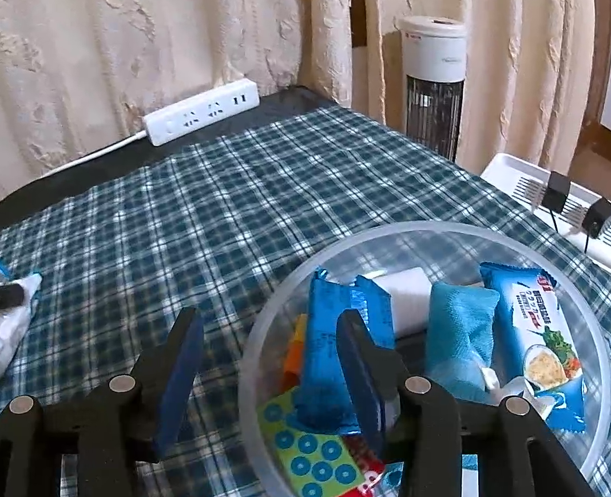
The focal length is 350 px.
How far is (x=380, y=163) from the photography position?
0.371 metres

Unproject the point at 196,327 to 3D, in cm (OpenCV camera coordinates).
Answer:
(-3.5, 2.6, 10.9)

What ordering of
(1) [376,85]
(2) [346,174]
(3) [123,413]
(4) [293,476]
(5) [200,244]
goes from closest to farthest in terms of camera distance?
(3) [123,413] → (4) [293,476] → (5) [200,244] → (2) [346,174] → (1) [376,85]

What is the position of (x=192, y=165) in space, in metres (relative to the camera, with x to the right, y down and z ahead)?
(-0.139, -0.103, 0.412)

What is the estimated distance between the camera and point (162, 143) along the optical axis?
1.541 feet

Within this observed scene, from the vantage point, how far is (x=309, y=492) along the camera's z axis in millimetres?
131

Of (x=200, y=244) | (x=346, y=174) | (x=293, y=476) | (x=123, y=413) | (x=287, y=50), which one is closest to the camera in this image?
(x=123, y=413)

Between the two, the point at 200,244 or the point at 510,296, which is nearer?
the point at 510,296

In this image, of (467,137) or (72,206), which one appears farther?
(467,137)

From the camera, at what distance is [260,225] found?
1.035ft

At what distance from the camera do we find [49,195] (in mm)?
405

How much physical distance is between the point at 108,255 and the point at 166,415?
0.930 feet

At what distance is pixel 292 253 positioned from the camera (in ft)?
0.936

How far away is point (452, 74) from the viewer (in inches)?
19.63

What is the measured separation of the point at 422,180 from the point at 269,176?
163mm

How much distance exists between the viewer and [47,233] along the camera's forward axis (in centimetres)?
34.2

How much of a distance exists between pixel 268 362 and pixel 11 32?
49.8 centimetres

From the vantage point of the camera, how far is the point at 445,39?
455 millimetres

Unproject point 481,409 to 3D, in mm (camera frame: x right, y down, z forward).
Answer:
(45, 41, 75)

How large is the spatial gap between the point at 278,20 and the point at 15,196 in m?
0.509

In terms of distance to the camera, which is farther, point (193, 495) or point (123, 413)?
point (193, 495)

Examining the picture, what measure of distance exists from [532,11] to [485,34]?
0.632 feet

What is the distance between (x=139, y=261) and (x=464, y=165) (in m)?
0.875
